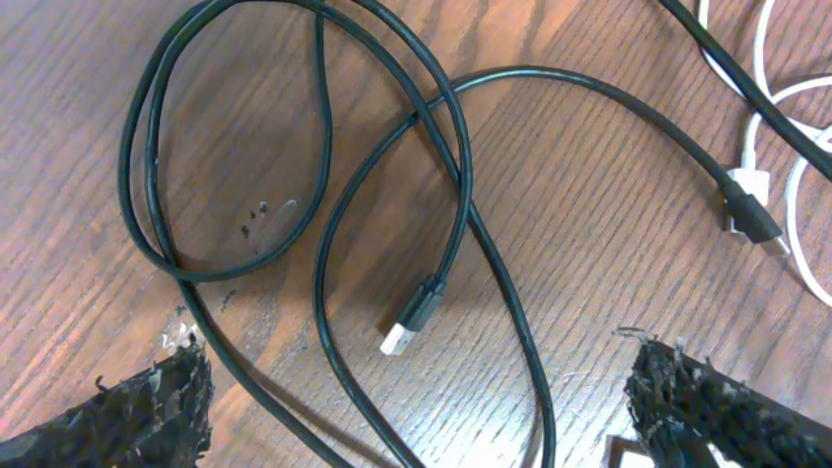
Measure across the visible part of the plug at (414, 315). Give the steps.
Physical size ≈ 3.4 cm
Endpoints: (389, 353), (440, 279)
Apparent size = √((440 - 389)² + (353 - 279)²) = 90 px
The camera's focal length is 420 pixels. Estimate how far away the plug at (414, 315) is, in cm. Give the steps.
Distance = focal length × physical size / apparent size = 420 × 3.4 / 90 = 15.9 cm
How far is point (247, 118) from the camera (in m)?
0.185
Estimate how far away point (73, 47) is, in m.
0.193
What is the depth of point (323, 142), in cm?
18.2
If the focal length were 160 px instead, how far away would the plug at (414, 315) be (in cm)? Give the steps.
Distance = focal length × physical size / apparent size = 160 × 3.4 / 90 = 6.0 cm
